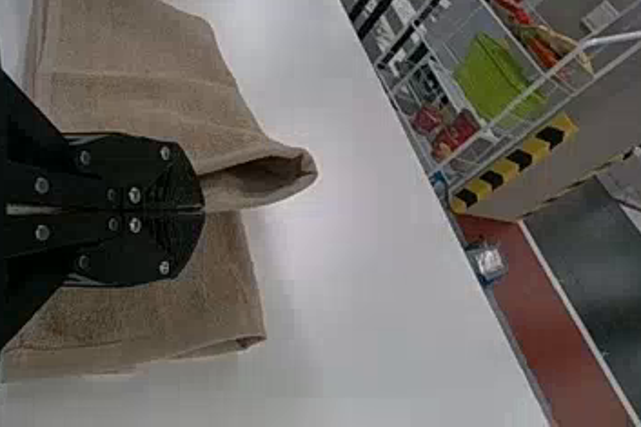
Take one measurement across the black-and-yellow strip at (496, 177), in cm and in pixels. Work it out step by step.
Actual size ~ 80.2 cm
Edges: (453, 210), (571, 122)
Size in the image = sqrt((571 - 453)**2 + (210 - 122)**2) = 147 px
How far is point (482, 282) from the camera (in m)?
2.064
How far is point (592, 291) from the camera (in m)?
3.053
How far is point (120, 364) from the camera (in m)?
0.242
